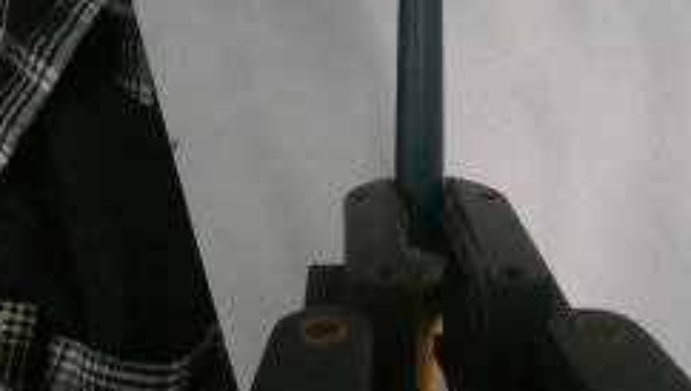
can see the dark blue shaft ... True.
